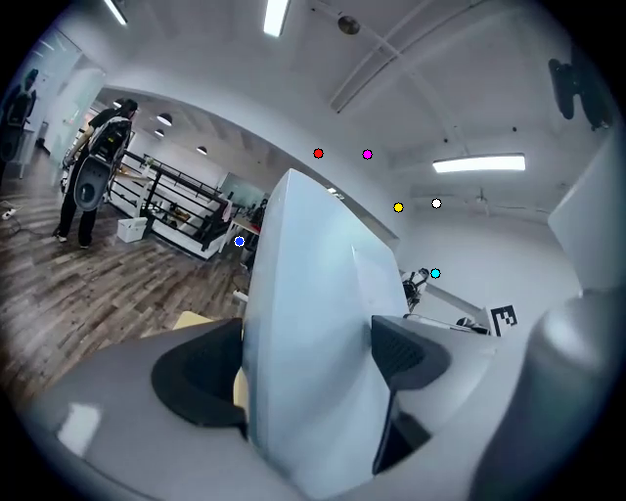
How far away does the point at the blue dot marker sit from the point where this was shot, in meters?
4.18 m

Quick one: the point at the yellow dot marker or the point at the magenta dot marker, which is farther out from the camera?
the point at the yellow dot marker

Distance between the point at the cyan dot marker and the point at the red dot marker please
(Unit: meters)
3.20 m

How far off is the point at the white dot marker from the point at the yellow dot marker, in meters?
0.94 m

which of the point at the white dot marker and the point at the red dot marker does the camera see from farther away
the point at the white dot marker

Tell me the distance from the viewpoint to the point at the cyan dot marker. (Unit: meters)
2.41 m

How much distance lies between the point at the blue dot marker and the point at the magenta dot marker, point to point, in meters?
4.02 m

